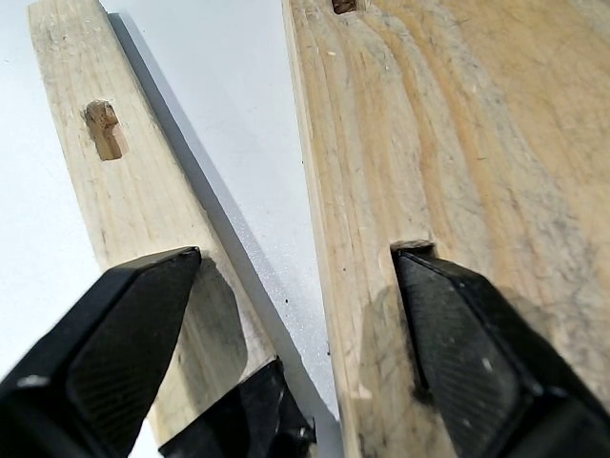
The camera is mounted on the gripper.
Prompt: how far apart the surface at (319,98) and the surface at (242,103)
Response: Approximately 5 cm.

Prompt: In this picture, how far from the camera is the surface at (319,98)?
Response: Approximately 11 cm.

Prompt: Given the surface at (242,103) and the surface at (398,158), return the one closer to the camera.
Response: The surface at (398,158).

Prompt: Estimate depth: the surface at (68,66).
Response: Approximately 13 cm.

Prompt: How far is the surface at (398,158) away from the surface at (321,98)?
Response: Approximately 4 cm.

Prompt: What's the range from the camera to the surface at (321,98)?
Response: Approximately 11 cm.

